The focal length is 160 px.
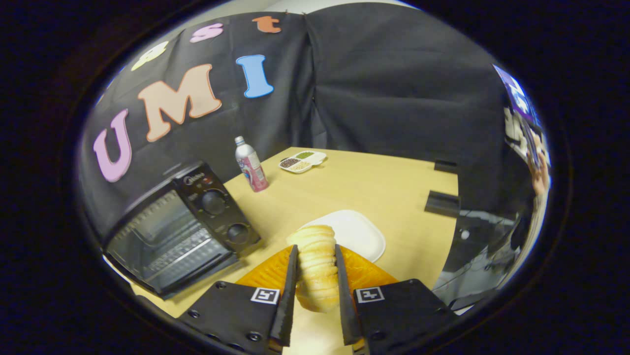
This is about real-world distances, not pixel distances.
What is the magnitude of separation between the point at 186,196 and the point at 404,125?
841 mm

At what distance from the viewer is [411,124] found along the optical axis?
2.045 feet

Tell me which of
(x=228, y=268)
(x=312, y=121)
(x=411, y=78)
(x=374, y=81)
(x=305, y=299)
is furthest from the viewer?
(x=312, y=121)

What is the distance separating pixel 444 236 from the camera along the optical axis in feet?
0.67

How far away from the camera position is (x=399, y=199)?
0.31m

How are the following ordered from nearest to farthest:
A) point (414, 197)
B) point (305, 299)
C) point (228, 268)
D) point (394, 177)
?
point (305, 299) → point (228, 268) → point (414, 197) → point (394, 177)

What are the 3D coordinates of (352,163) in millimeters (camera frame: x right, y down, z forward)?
(107, -74, 492)

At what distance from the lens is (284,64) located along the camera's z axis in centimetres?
64.7

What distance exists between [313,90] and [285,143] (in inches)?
16.56

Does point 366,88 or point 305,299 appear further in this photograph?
point 366,88

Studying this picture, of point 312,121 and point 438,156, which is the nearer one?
point 438,156

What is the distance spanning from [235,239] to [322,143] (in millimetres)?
882

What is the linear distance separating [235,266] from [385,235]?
0.895 feet

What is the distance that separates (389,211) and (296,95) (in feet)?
2.85

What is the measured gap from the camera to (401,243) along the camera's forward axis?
0.22 metres

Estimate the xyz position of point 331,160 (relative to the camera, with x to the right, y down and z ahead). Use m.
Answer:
(0.046, -0.091, 0.538)

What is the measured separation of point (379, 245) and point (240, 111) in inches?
30.74

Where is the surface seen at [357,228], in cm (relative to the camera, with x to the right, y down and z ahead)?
(6.7, 8.7, 26.3)

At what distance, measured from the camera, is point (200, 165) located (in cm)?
17.1

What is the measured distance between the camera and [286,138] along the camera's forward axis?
2.763 ft

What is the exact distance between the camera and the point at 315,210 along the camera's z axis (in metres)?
0.34

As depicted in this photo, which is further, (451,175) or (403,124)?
(403,124)

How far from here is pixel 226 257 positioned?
216 mm
